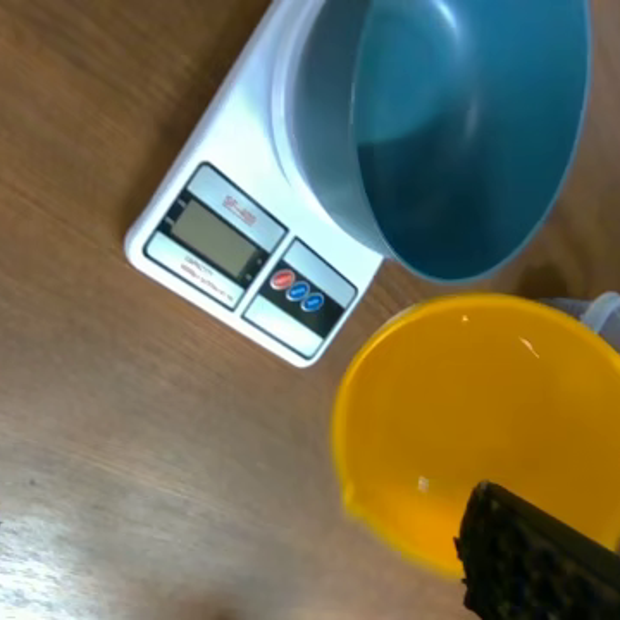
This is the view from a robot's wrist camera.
By how much, and which way, is the scoop @ column 495, row 422 off to the side of the gripper? (Unit: cm) Use signs: + is left. -6.3
Suppose you drive the end effector forward by 2 centimeters. Would you still come up short of the scoop @ column 495, row 422? Yep.
